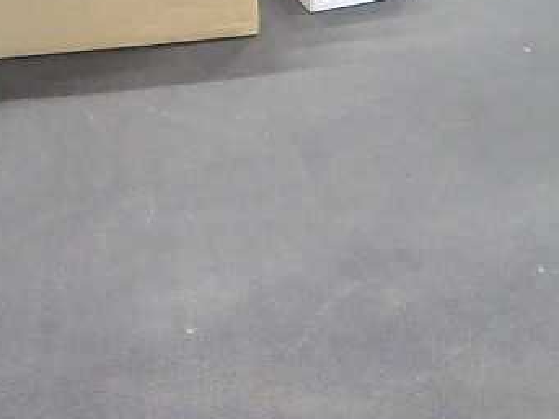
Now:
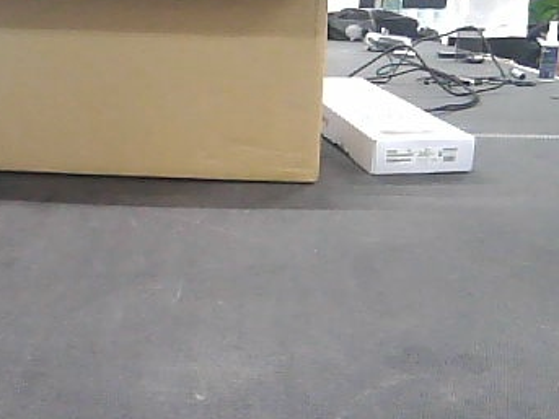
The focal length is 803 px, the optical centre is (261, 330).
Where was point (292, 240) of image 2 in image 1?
[244, 123]
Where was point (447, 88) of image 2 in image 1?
out of view
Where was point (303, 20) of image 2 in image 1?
out of view
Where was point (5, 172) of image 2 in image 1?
out of view
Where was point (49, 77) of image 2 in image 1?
out of view
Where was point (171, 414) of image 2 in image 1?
[170, 352]
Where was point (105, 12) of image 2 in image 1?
out of view
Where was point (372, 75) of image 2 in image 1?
out of view
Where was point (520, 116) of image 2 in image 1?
out of view
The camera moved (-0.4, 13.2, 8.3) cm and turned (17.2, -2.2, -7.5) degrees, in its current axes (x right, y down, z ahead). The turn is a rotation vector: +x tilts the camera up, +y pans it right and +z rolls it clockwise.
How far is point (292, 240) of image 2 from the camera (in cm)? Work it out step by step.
Same point in image 1: (244, 123)
Lens distortion: small
With the camera's turn undone = (244, 123) rotated by (-17.2, 2.2, 7.5) degrees = (286, 369)
Shift in y = 369 - 240 = 129 px
Pixels from centre = 369 - 330 = 39 px
Depth = (focal length × move down - pixels from centre × move ahead) / shift = (803 × 13.2 - 39 × 8.3) / 129 = (10599.6 - 323.7) / 129 = 10275.9 / 129 = 79.7 cm
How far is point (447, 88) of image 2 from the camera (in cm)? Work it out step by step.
Same point in image 1: out of view, so can't triangulate
Depth by eye ≈ 180.2 cm
